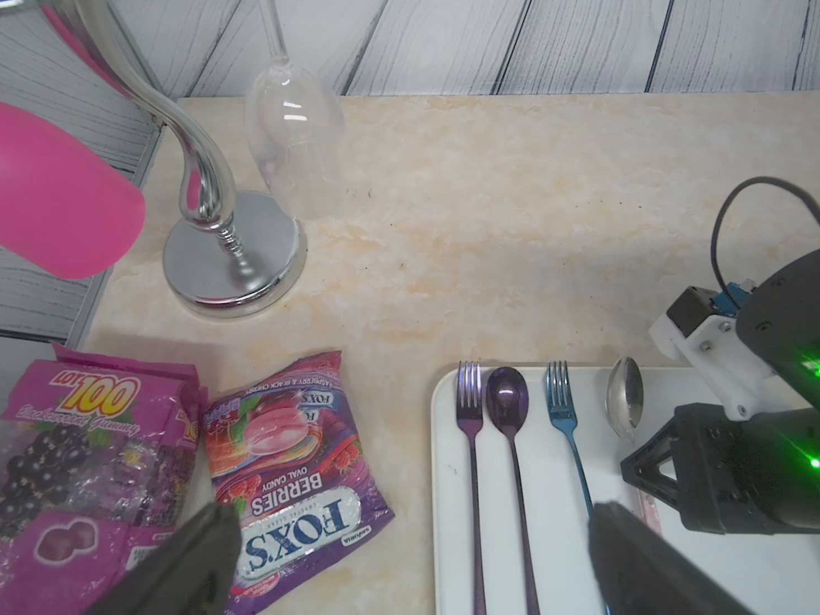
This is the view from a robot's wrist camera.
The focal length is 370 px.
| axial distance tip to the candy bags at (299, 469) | 14.1 centimeters |
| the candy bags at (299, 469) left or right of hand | left |
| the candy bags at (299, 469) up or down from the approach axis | down |
